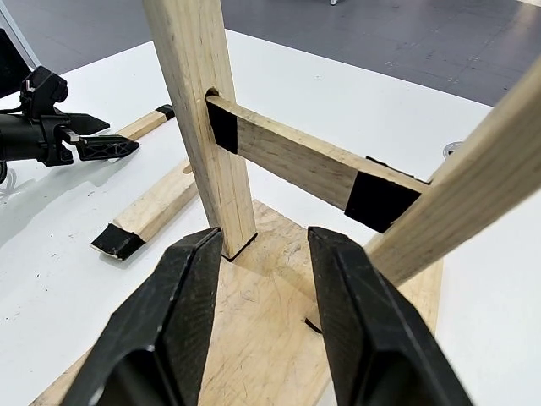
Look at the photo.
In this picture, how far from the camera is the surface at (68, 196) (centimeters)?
30.5
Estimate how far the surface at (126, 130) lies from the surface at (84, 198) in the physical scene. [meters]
0.115
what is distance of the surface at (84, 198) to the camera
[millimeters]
302
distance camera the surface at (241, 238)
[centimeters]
21.1
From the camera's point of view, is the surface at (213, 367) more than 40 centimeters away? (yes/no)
No.
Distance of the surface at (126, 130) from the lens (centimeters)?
35.9
